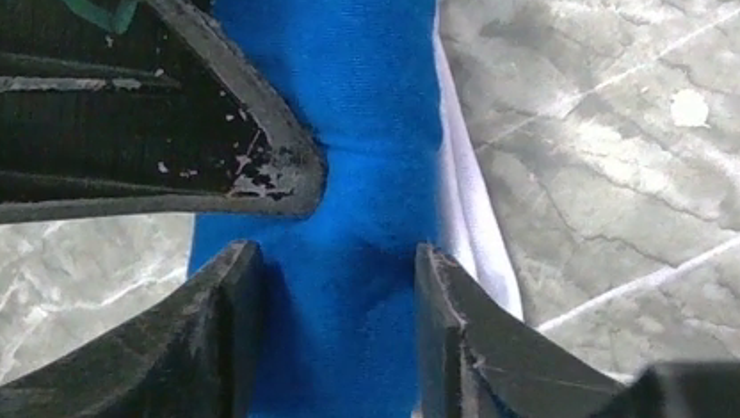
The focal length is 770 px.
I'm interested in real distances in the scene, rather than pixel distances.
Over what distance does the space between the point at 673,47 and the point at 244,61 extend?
0.087 metres

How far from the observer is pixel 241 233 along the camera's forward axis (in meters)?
0.155

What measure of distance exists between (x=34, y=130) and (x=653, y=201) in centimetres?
11.9

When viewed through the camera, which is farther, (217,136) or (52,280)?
(52,280)

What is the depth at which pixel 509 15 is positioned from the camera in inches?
6.69

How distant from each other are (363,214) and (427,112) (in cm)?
2.3

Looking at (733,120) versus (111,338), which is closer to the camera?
(111,338)

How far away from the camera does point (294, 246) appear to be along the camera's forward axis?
0.147 meters

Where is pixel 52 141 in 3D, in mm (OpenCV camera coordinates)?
(-55, -12, 132)

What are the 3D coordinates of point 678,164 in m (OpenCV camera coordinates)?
(0.062, -0.009, 0.156)

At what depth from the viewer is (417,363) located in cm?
15.2

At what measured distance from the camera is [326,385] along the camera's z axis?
0.146 meters

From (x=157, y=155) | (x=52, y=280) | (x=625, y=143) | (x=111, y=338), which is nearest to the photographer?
(x=111, y=338)

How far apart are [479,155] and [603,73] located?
0.105ft

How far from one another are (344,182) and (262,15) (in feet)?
0.117

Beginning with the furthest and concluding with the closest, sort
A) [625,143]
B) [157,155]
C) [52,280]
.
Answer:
[52,280], [625,143], [157,155]

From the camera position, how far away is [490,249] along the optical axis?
0.173 metres

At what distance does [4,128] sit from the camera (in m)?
0.129

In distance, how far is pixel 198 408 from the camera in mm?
112

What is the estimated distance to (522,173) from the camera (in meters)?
0.170

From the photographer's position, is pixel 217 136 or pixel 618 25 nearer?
pixel 217 136

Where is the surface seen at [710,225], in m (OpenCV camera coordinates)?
(0.068, 0.003, 0.153)
